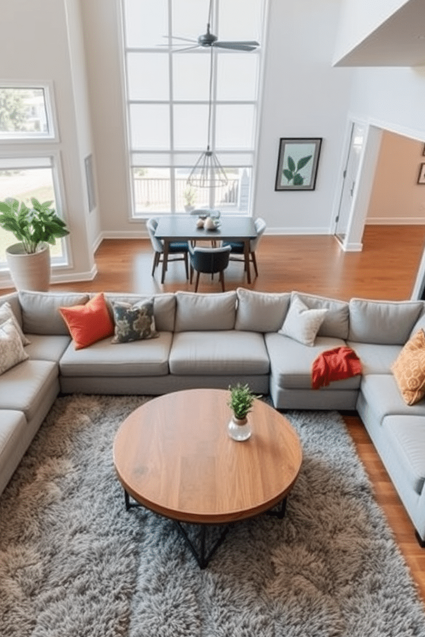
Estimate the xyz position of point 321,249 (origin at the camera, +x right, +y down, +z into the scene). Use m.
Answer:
(1.88, -1.20, 7.91)

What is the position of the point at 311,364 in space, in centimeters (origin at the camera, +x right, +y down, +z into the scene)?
(81, 38, 374)

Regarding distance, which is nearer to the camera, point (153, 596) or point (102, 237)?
point (153, 596)

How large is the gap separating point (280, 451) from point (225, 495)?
516mm

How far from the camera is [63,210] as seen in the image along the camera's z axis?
608 centimetres

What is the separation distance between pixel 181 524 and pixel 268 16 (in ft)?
24.1

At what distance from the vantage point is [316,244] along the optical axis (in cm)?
815

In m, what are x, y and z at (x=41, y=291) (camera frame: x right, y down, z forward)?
(-2.30, -0.37, 5.89)

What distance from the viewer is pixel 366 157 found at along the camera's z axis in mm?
7033

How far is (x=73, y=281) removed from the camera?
6.50m

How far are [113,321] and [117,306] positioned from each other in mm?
172

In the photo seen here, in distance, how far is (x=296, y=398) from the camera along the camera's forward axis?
3.81 meters

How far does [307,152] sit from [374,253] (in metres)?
2.13

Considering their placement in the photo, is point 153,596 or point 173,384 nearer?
point 153,596

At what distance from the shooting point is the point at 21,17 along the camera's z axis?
5005 mm

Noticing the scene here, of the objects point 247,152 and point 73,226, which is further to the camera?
point 247,152

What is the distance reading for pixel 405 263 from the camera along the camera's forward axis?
7424mm

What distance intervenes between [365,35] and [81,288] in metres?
4.53

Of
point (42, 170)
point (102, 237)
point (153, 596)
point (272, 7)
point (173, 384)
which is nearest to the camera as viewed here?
point (153, 596)

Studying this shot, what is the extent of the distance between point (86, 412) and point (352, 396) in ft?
7.42

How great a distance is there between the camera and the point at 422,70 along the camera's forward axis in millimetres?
5429

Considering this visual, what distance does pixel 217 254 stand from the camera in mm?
5785

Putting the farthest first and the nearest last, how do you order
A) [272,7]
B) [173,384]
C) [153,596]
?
[272,7] > [173,384] > [153,596]
